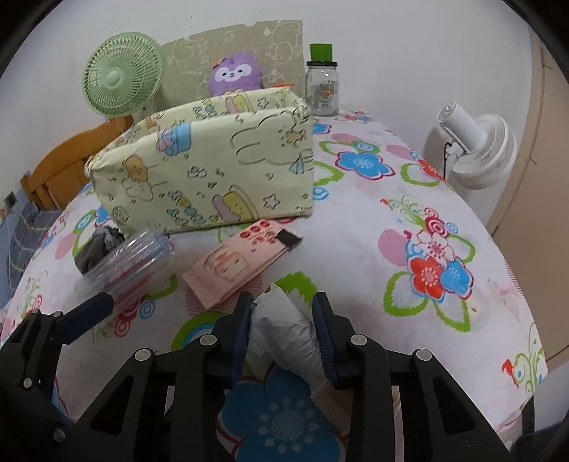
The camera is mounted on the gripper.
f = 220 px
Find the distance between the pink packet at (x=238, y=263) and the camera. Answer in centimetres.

It's roughly 15.2 centimetres from the lens.

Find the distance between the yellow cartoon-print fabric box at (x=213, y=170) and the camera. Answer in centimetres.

It's roughly 14.7 centimetres from the lens.

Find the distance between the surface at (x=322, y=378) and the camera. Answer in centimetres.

It's roughly 8.7 centimetres from the lens.

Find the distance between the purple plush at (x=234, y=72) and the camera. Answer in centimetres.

It's roughly 39.8 centimetres from the lens.

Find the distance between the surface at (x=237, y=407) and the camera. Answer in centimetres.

It's roughly 9.4 centimetres from the lens.

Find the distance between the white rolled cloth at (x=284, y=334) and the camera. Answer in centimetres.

It's roughly 9.7 centimetres from the lens.

